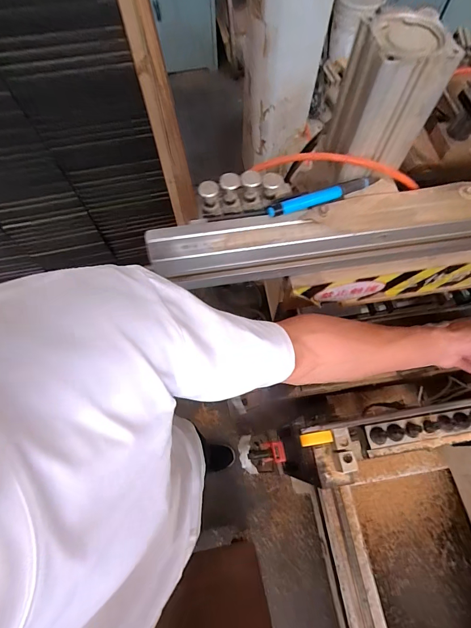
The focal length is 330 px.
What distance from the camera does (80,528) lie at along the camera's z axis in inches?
7.06

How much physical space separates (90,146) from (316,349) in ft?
1.77

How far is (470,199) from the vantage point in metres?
0.34

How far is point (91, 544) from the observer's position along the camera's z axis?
187 millimetres

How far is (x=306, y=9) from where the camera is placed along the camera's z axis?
0.61 meters

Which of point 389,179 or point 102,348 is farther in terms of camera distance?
point 389,179

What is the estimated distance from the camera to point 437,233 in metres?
0.36

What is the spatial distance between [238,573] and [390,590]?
761mm

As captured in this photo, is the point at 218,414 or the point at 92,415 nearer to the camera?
the point at 92,415

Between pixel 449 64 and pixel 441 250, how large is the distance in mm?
216

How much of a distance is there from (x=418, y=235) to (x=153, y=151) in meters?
0.50

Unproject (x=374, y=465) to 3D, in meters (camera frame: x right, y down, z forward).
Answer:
(0.561, 0.611, 1.327)

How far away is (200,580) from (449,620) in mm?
1011

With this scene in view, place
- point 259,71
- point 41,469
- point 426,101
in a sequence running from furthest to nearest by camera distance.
point 259,71 → point 426,101 → point 41,469

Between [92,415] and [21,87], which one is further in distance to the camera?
[21,87]

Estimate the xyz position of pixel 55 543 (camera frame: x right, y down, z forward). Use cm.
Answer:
(-9.0, 11.5, 16.4)

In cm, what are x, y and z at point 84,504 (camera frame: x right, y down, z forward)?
(-8.4, 10.6, 18.3)

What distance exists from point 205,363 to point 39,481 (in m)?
0.13

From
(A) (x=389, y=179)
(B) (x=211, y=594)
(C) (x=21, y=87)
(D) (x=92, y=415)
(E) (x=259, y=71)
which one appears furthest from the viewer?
(B) (x=211, y=594)

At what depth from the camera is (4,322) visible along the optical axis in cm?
17.4

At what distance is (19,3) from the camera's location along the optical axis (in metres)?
0.39

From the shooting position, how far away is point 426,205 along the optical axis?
0.34 metres

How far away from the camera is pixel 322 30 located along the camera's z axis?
25.60 inches
